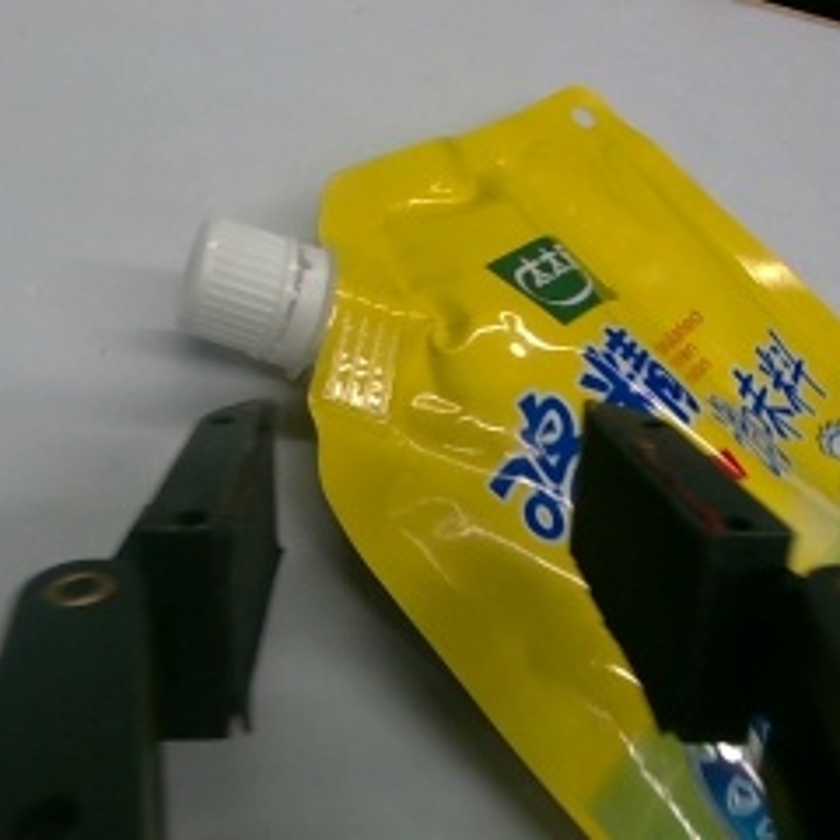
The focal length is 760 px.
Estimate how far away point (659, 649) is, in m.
0.08
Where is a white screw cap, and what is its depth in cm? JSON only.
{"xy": [257, 292], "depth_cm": 10.8}
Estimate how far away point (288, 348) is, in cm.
11.1
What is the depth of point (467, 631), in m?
0.10
